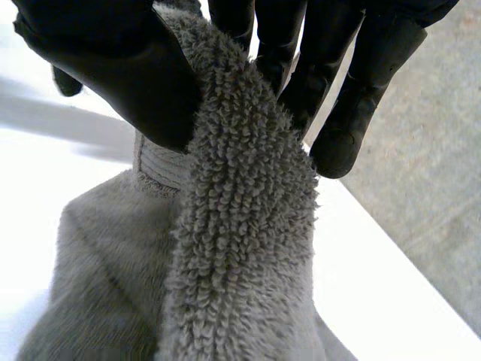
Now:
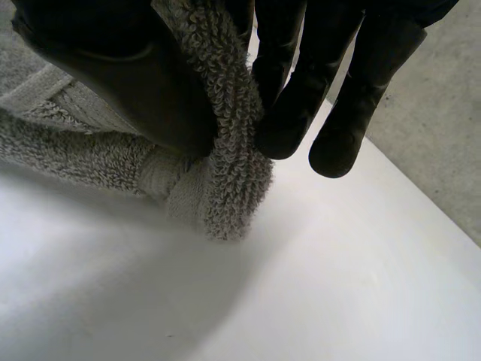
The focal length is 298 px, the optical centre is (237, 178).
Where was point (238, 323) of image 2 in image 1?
out of view
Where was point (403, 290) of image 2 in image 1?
out of view
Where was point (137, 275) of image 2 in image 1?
out of view
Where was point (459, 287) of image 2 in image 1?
out of view
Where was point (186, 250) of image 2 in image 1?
out of view
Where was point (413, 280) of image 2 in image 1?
out of view
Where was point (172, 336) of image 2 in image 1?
out of view
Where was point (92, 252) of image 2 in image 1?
out of view
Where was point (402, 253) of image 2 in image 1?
out of view
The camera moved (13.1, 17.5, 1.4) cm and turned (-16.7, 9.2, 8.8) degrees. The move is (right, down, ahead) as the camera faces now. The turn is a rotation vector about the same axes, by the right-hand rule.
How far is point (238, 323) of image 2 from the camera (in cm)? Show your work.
In image 1: out of view, so can't triangulate
Depth by eye ≈ 17.4 cm
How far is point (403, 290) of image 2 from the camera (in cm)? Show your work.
In image 1: out of view, so can't triangulate
Depth by eye ≈ 29.0 cm
